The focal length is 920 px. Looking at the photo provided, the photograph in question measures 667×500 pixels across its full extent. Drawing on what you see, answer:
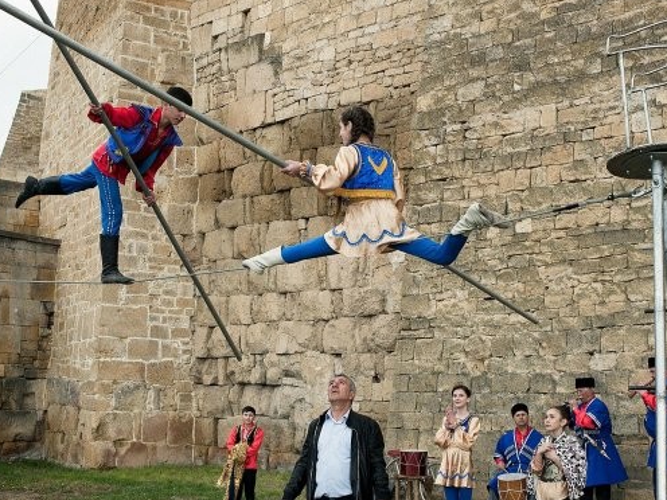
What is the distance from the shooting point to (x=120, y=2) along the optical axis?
12872mm

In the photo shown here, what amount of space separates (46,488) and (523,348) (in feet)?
17.5

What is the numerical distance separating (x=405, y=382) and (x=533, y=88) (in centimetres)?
329

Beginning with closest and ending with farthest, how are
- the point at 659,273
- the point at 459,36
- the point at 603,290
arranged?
the point at 659,273
the point at 603,290
the point at 459,36

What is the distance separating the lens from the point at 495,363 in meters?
8.97

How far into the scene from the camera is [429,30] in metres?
10.2

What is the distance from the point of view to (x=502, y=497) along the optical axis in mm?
6987

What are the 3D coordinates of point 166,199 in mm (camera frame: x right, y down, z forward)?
(-2278, -686, 12674)

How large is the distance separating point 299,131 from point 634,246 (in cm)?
489

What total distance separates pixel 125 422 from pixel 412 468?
4894 mm

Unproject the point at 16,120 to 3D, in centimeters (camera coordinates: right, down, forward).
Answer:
(-594, -243, 1761)

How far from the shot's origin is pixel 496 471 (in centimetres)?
860

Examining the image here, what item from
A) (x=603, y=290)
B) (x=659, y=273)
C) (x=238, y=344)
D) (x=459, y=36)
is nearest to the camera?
(x=659, y=273)

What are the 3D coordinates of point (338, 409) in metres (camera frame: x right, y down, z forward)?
(0.03, 0.87, 5.00)

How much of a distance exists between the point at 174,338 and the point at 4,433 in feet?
9.42

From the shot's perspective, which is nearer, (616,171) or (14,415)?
(616,171)

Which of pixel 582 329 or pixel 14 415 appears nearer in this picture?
pixel 582 329

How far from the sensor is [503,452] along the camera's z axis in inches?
304

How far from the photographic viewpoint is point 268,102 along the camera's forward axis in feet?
39.8

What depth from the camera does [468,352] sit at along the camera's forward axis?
9.19 metres

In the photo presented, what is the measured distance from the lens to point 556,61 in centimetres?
905

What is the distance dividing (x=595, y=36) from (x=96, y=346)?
7147mm

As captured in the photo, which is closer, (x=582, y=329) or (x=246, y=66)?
(x=582, y=329)
